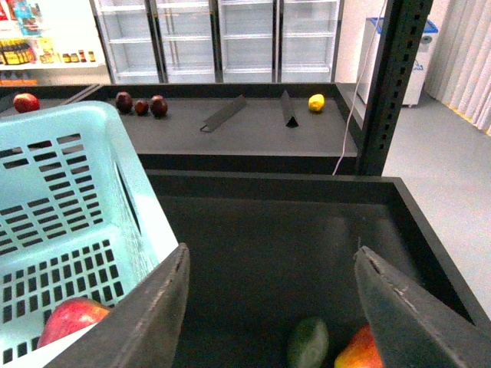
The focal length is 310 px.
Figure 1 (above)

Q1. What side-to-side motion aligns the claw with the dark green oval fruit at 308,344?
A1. right 83 mm

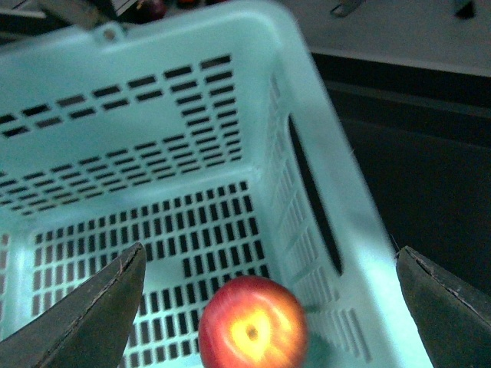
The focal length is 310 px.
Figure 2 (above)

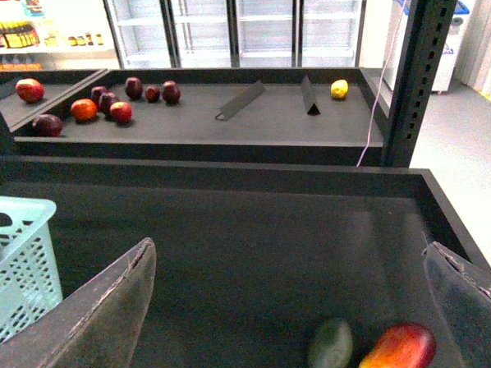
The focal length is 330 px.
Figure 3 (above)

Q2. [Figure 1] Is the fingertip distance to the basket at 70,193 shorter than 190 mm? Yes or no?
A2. no

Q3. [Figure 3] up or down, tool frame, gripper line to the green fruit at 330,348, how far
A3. down 344 mm

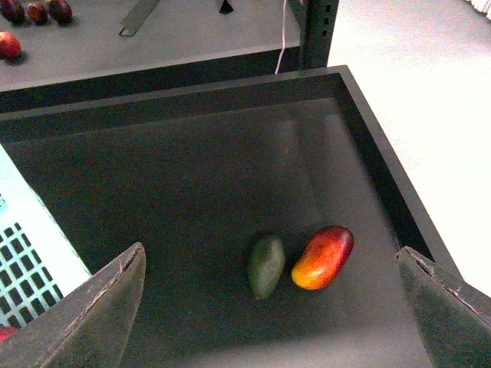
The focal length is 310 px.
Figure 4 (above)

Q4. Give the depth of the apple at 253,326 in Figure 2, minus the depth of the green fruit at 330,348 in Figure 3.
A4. -223 mm

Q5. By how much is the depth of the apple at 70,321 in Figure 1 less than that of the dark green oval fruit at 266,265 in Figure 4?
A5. 149 mm

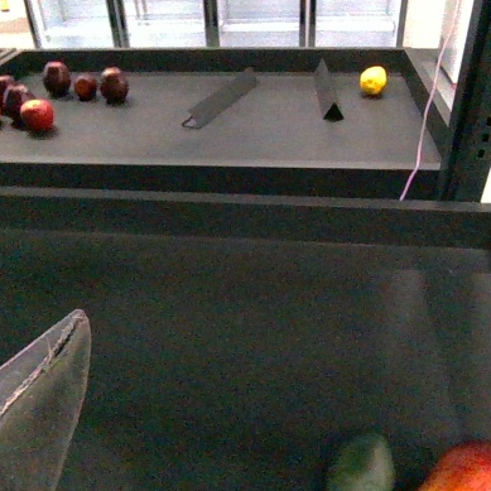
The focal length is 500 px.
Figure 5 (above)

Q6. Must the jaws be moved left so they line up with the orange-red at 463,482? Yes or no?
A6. no

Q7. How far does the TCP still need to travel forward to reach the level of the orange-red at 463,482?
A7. 176 mm

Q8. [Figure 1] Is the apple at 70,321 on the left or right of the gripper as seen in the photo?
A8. left

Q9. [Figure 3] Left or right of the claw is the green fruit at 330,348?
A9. right

